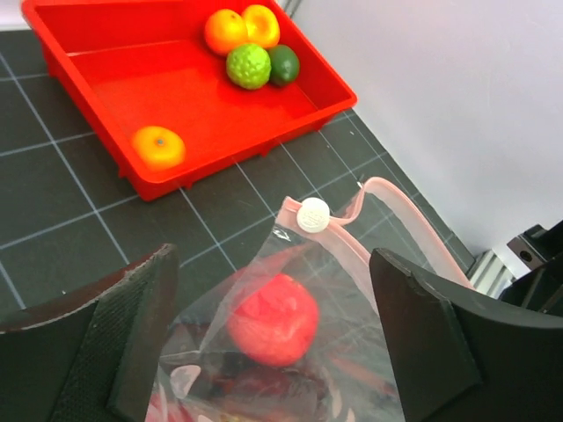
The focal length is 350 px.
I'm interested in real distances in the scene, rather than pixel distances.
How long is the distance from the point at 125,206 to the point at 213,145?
0.166 m

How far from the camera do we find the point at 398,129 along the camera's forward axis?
0.767 meters

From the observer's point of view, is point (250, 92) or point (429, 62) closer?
point (250, 92)

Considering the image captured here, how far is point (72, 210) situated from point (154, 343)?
34.6cm

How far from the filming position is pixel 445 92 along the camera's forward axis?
2.200 ft

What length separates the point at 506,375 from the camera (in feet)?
0.206

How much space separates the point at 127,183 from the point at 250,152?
0.180 metres

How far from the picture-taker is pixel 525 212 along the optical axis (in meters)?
0.652

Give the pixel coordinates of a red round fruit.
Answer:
(273, 318)

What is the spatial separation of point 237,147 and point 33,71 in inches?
11.57

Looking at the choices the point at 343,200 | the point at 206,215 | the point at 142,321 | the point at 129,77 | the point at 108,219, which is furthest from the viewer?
the point at 343,200

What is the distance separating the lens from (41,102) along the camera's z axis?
17.44 inches

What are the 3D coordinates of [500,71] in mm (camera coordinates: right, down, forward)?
(381, -246, 596)

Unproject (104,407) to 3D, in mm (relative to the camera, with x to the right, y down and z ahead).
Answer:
(-45, 49, 85)

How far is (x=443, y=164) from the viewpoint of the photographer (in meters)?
0.727

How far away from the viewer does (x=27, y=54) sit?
466mm

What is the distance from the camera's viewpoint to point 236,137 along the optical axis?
558mm

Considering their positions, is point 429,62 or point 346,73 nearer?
point 429,62

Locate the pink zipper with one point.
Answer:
(400, 201)
